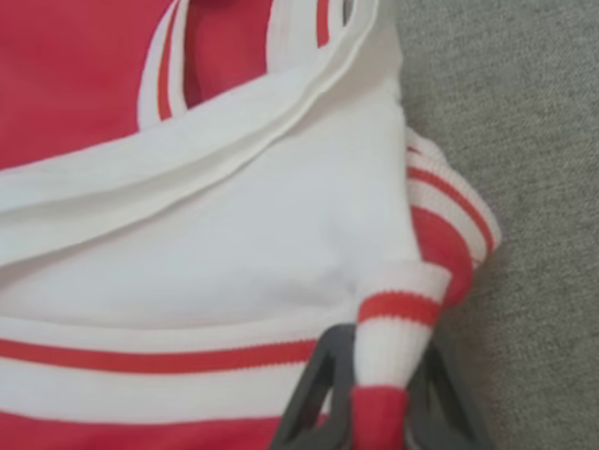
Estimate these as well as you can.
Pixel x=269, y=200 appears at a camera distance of 0.134 m.
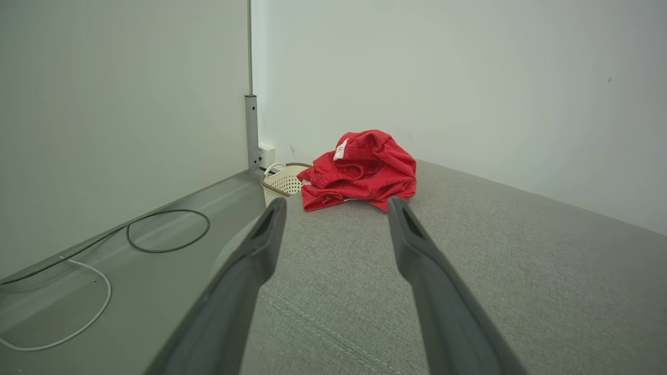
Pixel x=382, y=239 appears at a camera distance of 0.311 m.
